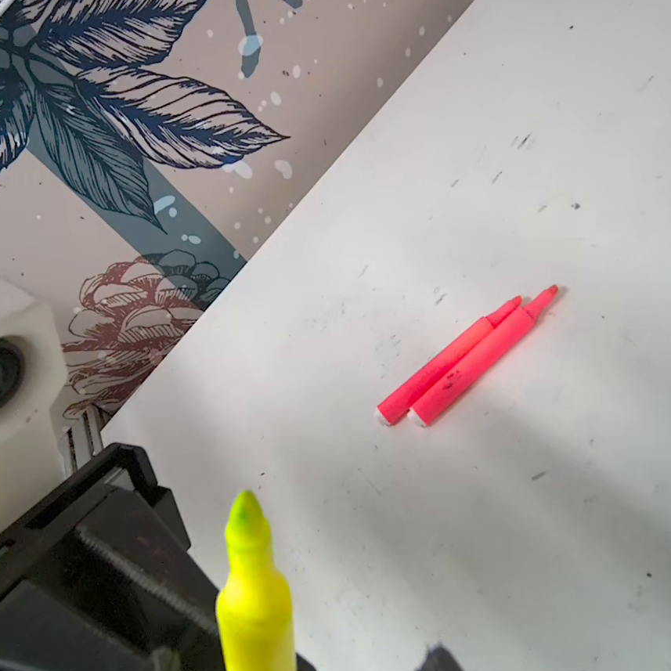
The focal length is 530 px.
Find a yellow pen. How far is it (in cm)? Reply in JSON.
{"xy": [257, 629], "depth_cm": 10.4}
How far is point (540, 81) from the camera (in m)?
0.468
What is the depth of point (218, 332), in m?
0.591
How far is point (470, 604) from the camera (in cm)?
28.1
